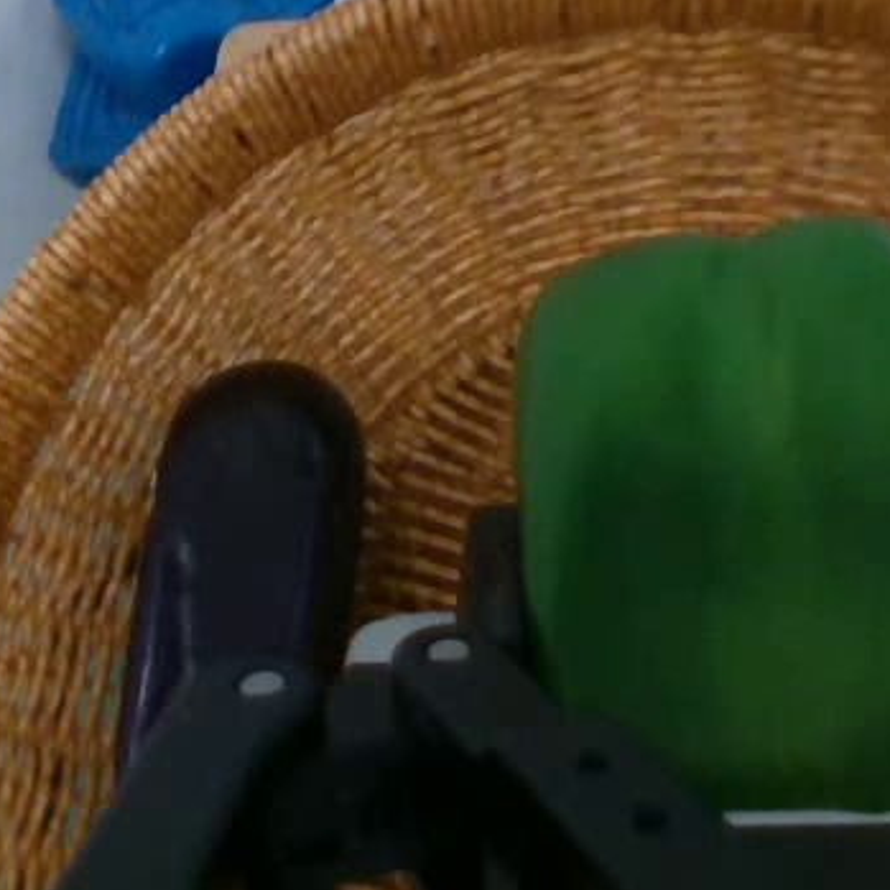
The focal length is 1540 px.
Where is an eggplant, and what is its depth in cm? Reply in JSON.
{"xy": [243, 552], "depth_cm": 27.5}
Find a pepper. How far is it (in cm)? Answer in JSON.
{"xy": [781, 503], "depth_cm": 15.7}
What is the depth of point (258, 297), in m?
0.30
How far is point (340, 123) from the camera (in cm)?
29.0
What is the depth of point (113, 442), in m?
0.30
